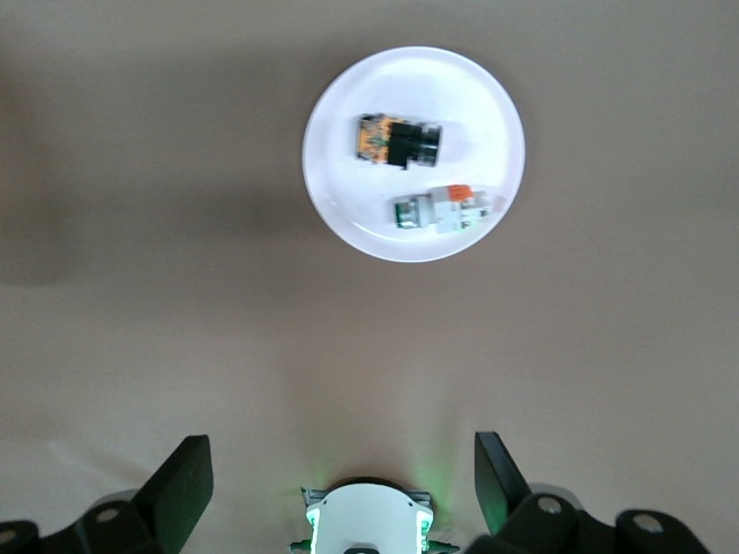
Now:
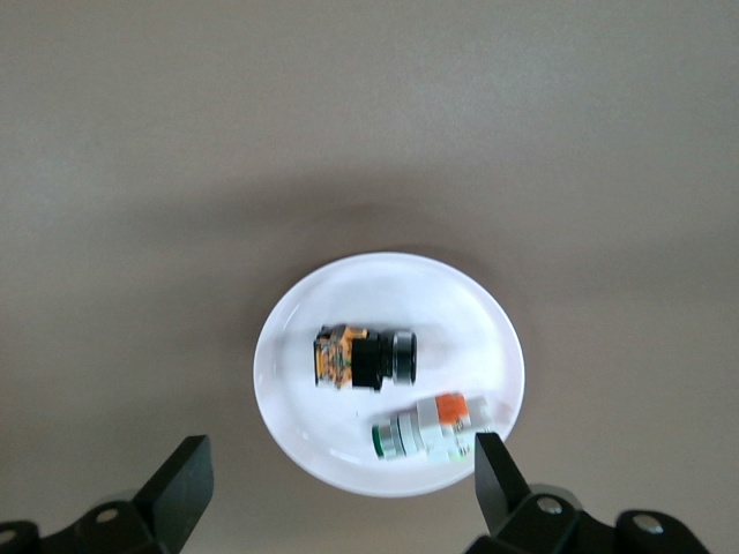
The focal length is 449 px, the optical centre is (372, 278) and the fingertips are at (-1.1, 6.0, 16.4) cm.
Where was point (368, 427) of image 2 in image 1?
[390, 206]
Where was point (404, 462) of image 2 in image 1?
[417, 232]
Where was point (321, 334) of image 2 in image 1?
[364, 117]
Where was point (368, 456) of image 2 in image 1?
[387, 230]
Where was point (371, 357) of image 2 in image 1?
[405, 140]
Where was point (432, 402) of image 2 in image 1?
[444, 189]
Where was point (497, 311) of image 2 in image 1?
[511, 117]
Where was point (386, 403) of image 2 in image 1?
[407, 187]
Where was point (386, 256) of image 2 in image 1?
[428, 52]
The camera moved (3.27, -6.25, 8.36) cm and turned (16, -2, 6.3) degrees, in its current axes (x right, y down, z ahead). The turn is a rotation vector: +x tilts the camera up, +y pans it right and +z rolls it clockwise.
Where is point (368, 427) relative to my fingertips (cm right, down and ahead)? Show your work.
Same point in image 1: (390, 206)
Lens distortion: small
Corrected for the turn = (390, 206) rotated by (-16, 2, -6.3) degrees = (405, 330)
Shift in y = 330 - 427 = -97 px
Pixels from centre = 330 - 278 = 52 px
Depth = (focal length · move down - pixels from centre · move ahead) / shift = (449 · (-6.25) - 52 · 8.36) / (-97) = (-2806.25 - 434.72) / (-97) = -3240.97 / (-97) = 33.4 cm
Right of the camera = (x - centre x) · depth / focal length = (368 - 372) · 33.4 / 449 = -0.3 cm
Down from the camera = (y - centre y) · depth / focal length = (427 - 278) · 33.4 / 449 = 11.1 cm
Offset = (right, down, depth) - fingertips = (-0.3, 11.1, 33.4) - (-1.1, 6.0, 16.4) = (0.8, 5.1, 17.0) cm
Would closing now pinch that exact spot? no
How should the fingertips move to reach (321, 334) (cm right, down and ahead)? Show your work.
Same point in image 1: (364, 117)
Lens distortion: small
Corrected for the turn = (364, 117) rotated by (-16, 2, -6.3) degrees = (370, 249)
Shift in y = 249 - 334 = -85 px
Pixels from centre = 249 - 278 = -29 px
Depth = (focal length · move down - pixels from centre · move ahead) / shift = (449 · (-6.25) - (-29) · 8.36) / (-85) = (-2806.25 - (-242.44)) / (-85) = -2563.81 / (-85) = 30.2 cm
Right of the camera = (x - centre x) · depth / focal length = (321 - 372) · 30.2 / 449 = -3.4 cm
Down from the camera = (y - centre y) · depth / focal length = (334 - 278) · 30.2 / 449 = 3.8 cm
Offset = (right, down, depth) - fingertips = (-3.4, 3.8, 30.2) - (-1.1, 6.0, 16.4) = (-2.3, -2.2, 13.8) cm
Would closing now pinch that exact spot? no
